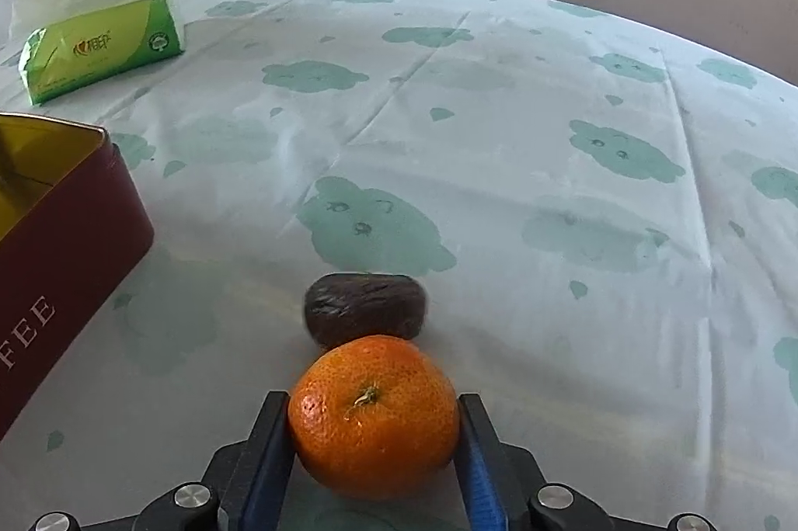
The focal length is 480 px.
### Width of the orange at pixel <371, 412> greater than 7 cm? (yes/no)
no

